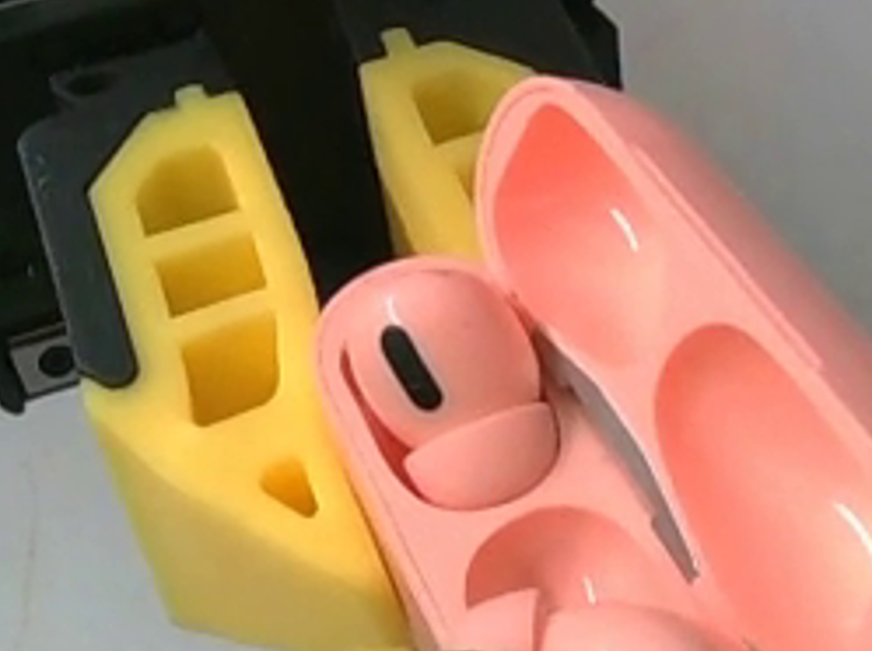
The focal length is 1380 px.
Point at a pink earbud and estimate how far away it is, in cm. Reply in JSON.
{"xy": [443, 362], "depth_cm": 11.3}
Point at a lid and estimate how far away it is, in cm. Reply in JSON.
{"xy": [821, 495], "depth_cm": 9.6}
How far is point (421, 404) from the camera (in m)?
0.113
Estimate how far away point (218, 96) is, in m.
0.157
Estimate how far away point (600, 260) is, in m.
0.119
